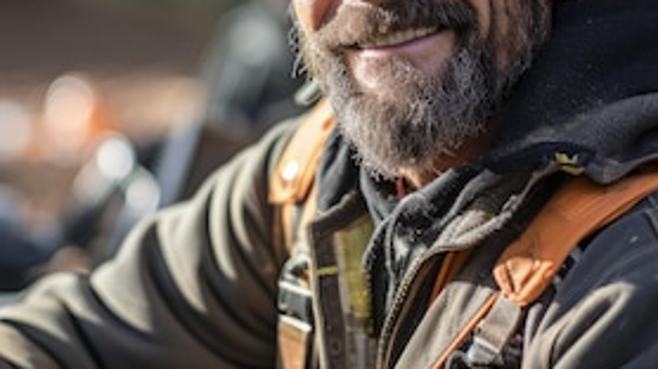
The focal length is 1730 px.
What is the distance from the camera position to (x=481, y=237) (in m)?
2.00

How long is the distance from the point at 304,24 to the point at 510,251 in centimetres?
53

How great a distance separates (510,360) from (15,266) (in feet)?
8.64

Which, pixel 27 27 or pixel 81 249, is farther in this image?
pixel 27 27

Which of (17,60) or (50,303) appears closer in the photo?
(50,303)

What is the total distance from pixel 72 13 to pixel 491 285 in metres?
27.5

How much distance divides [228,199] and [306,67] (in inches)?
13.1

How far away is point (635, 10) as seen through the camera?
2213 mm

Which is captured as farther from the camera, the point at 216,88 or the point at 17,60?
the point at 17,60

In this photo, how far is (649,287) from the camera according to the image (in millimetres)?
1829

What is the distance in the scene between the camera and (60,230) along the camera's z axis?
5.29 metres

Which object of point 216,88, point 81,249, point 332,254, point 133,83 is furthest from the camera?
point 133,83

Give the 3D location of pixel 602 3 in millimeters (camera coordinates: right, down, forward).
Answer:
(359, -238, 2257)

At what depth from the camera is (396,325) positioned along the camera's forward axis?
6.97ft

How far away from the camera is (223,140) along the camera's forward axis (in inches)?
159

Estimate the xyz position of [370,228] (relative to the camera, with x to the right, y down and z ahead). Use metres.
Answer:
(0.06, 0.06, 2.36)

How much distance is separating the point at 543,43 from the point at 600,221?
0.41 meters

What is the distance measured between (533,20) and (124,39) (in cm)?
2606

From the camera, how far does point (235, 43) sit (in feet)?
22.9

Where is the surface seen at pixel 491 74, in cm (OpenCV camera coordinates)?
(21, -14, 222)

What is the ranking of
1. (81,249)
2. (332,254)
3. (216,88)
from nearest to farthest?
(332,254), (81,249), (216,88)

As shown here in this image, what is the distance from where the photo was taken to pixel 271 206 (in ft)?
8.59

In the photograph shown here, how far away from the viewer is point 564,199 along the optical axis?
199 cm
